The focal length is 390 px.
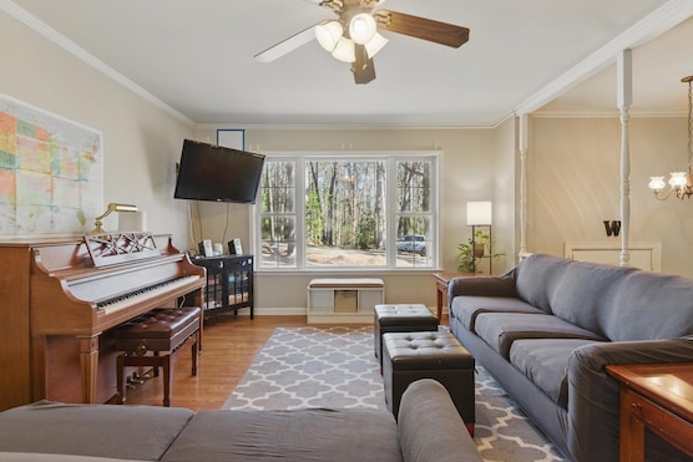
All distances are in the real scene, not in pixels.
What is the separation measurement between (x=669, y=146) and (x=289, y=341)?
16.6ft

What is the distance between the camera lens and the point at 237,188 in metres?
4.66

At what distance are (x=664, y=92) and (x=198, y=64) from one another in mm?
4559

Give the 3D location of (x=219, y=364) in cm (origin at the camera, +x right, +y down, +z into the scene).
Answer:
(-110, 116, 337)

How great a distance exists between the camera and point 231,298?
15.4 ft

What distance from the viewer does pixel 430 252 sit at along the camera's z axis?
5273 mm

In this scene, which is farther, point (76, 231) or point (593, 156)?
point (593, 156)

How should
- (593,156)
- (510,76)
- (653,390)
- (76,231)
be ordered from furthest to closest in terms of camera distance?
1. (593,156)
2. (510,76)
3. (76,231)
4. (653,390)

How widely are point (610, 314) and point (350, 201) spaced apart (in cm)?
341

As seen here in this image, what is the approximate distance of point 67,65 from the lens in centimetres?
284

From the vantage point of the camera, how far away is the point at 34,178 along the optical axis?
2.53m

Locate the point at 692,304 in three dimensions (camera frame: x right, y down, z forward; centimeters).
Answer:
(170, 36, 189)

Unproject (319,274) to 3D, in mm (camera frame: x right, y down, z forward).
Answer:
(-357, 585, 5172)

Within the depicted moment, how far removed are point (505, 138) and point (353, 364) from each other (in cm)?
338

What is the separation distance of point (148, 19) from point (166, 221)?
243 cm

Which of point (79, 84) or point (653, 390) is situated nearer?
point (653, 390)

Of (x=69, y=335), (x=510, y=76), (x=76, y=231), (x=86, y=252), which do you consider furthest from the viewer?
(x=510, y=76)

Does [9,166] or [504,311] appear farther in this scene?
[504,311]

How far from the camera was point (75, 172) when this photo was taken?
9.53ft

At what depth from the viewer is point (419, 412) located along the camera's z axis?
46.7 inches

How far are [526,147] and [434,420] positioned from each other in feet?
13.4

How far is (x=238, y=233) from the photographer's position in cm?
516

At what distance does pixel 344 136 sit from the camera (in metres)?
5.17
